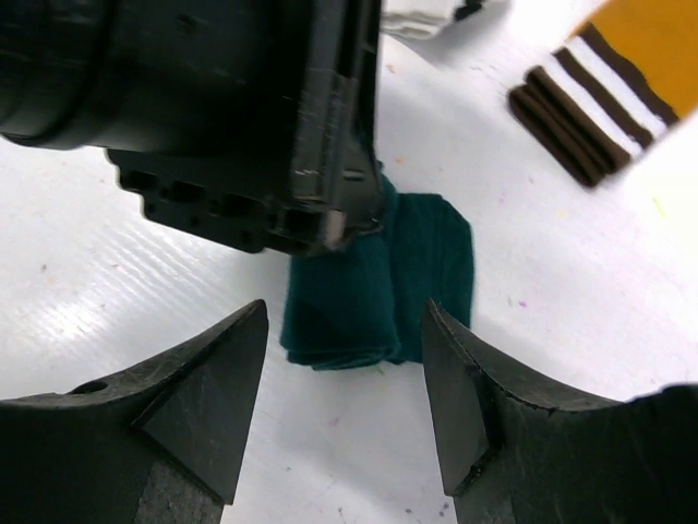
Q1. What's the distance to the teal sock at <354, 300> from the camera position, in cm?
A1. Seen from the camera, the teal sock at <354, 300> lies at a depth of 18.6 centimeters.

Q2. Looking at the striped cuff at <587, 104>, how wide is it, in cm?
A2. Measured across, the striped cuff at <587, 104> comes to 7.1 centimeters.

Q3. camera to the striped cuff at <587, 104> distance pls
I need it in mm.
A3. The camera sees the striped cuff at <587, 104> at a depth of 231 millimeters.

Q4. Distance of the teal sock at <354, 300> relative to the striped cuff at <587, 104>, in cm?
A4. Measured point to point, the striped cuff at <587, 104> and the teal sock at <354, 300> are 16.9 centimeters apart.

